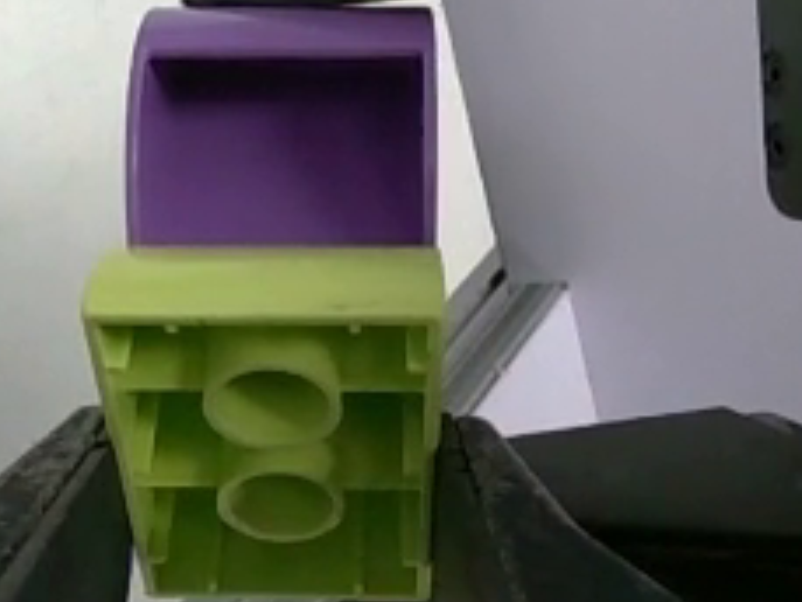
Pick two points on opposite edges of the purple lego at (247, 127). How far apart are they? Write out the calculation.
Real size ≈ 3.2 cm
Opposite edges: (127, 127), (436, 127)
Size in the image = 436 - 127 = 309 px
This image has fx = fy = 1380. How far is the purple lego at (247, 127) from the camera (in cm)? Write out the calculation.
Depth = focal length * real size / size in the image = 1380 * 3.2 / 309 = 14.3 cm
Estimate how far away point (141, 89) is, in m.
0.143
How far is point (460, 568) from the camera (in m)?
0.110
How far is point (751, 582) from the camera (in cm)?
14.5
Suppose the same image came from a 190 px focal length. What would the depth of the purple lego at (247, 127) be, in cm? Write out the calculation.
Depth = focal length * real size / size in the image = 190 * 3.2 / 309 = 2.0 cm
